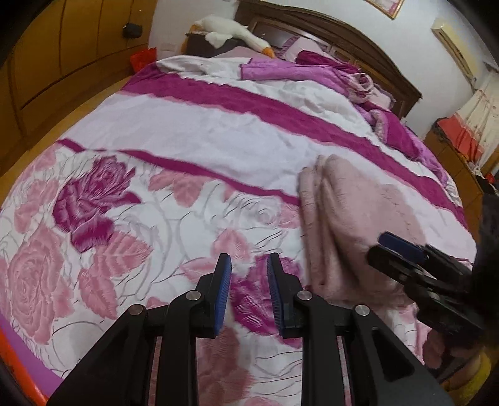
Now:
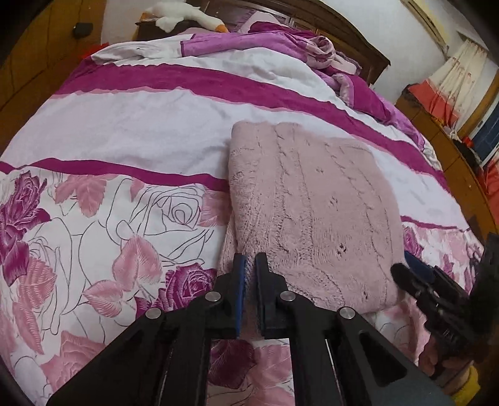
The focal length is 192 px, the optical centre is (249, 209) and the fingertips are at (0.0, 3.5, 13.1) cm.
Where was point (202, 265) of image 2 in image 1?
[280, 254]
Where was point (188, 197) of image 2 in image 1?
[269, 205]
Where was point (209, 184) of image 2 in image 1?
[283, 197]
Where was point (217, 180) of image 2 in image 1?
[289, 196]
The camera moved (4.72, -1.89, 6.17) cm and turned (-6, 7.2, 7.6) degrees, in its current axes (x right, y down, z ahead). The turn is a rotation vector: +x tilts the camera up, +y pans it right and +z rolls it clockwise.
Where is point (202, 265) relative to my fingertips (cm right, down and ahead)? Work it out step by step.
Same point in image 1: (280, 254)
Lens distortion: small
With the camera's turn undone = (280, 254) rotated by (6, -7.2, -7.6) degrees = (260, 230)
Disparity in x = 260 - 202 = 58 px
Pixels from centre = 260 - 249 = 11 px
Depth = (focal length × move right - pixels from centre × move ahead) / disparity = (192 × 4.72 - 11 × 6.17) / 58 = (906.24 - 67.87) / 58 = 838.37 / 58 = 14.5 cm
Right of the camera ≈ -3.7 cm
Down from the camera ≈ 4.4 cm
Offset = (right, down, depth) - fingertips = (-3.7, 4.4, 14.5) - (0.0, 3.5, 13.1) = (-3.7, 0.9, 1.4) cm
Would closing now pinch that exact spot? maybe
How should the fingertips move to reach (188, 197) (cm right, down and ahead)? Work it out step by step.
Same point in image 1: (269, 205)
Lens distortion: small
With the camera's turn undone = (269, 205) rotated by (6, -7.2, -7.6) degrees = (243, 184)
Disparity in x = 243 - 188 = 55 px
Pixels from centre = 243 - 249 = -6 px
Depth = (focal length × move right - pixels from centre × move ahead) / disparity = (192 × 4.72 - (-6) × 6.17) / 55 = (906.24 - (-37.02)) / 55 = 943.26 / 55 = 17.2 cm
Right of the camera ≈ -5.6 cm
Down from the camera ≈ -1.1 cm
Offset = (right, down, depth) - fingertips = (-5.6, -1.1, 17.2) - (0.0, 3.5, 13.1) = (-5.6, -4.6, 4.1) cm
Would closing now pinch that exact spot? no
